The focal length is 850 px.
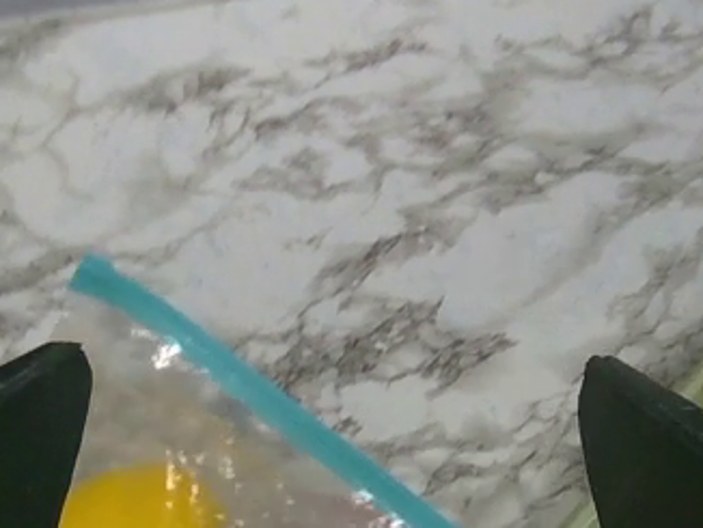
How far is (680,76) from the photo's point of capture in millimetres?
697

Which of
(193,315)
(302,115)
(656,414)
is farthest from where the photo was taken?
(302,115)

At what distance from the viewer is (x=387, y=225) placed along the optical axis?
593 mm

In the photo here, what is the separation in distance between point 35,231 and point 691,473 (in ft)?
1.701

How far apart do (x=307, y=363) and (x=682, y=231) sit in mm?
303

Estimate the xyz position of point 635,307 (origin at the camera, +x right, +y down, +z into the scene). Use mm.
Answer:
(200, 31, 594)

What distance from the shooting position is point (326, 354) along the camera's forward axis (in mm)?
544

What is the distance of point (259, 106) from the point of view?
0.621 meters

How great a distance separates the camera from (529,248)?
1.973ft

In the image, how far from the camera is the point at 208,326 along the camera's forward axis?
1.773 ft

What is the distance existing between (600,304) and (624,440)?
0.487 m

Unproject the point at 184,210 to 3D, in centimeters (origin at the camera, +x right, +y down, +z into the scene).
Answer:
(-11.3, -3.6, 57.5)

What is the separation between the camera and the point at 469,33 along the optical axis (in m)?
0.683

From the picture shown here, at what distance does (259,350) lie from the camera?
0.539 m

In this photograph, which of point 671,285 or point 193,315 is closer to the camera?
point 193,315

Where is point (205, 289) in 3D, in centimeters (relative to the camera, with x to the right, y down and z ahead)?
(-9.5, 1.7, 55.1)

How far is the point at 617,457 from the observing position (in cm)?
12.5

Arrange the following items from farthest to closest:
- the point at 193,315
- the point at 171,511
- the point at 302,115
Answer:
the point at 302,115 > the point at 193,315 > the point at 171,511

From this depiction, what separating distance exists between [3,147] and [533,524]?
427mm

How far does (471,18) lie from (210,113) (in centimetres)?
23.4

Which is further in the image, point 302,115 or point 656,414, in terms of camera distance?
point 302,115

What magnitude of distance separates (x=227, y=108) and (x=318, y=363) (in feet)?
0.668

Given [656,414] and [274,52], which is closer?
[656,414]
